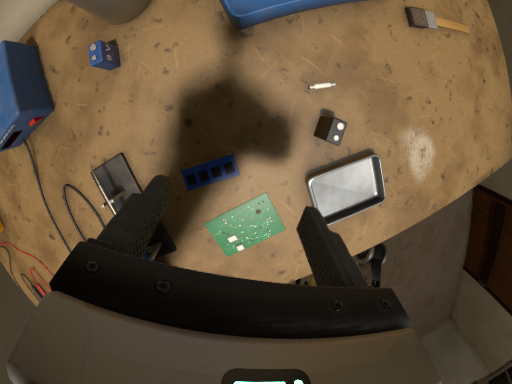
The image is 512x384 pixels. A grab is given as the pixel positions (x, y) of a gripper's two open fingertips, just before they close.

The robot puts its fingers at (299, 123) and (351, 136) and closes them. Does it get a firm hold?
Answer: Yes

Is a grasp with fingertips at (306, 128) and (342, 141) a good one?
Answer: Yes

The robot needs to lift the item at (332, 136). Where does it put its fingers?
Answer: [[304, 119], [348, 139]]

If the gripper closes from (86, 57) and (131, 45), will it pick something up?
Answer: Yes

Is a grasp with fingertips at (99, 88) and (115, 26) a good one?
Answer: No

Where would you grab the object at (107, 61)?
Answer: [[88, 62], [128, 49]]

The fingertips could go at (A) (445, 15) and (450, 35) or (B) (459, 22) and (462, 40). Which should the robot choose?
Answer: A

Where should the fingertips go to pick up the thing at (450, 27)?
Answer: [[437, 12], [443, 34]]

